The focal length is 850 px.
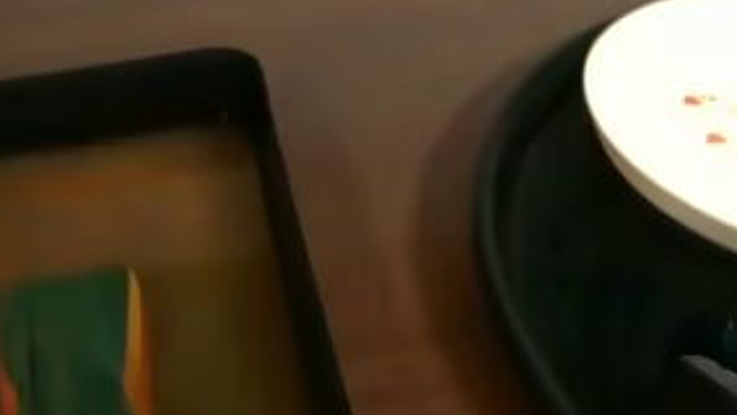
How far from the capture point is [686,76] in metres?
0.420

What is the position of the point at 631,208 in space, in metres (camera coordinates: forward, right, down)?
(0.362, 0.105, -0.001)

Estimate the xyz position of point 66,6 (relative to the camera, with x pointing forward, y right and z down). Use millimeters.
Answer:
(501, -190, -126)

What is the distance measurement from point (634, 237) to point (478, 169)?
0.212 feet

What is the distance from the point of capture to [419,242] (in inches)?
13.93

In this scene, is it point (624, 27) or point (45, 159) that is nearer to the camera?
point (45, 159)

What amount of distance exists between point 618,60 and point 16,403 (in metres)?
0.302

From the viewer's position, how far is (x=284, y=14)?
0.490 m

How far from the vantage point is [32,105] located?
379mm

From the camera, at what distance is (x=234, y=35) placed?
0.474 meters

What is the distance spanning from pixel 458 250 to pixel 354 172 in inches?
2.50

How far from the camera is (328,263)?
0.345m

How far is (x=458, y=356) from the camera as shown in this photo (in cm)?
31.3

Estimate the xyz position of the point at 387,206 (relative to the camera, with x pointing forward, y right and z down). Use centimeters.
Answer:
(36.9, 0.7, -0.1)

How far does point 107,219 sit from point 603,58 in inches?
9.38

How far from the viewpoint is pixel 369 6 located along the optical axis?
494 mm

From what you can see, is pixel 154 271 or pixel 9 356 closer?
pixel 9 356

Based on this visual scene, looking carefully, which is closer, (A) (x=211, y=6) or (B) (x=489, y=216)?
(B) (x=489, y=216)

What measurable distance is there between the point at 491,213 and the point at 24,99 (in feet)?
0.713

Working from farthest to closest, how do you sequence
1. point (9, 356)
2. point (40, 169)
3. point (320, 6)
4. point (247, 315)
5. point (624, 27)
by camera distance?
point (320, 6) → point (624, 27) → point (40, 169) → point (247, 315) → point (9, 356)

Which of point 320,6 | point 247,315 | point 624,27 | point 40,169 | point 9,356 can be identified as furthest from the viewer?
point 320,6

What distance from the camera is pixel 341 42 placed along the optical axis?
465 mm

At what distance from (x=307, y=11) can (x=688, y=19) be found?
0.665 feet
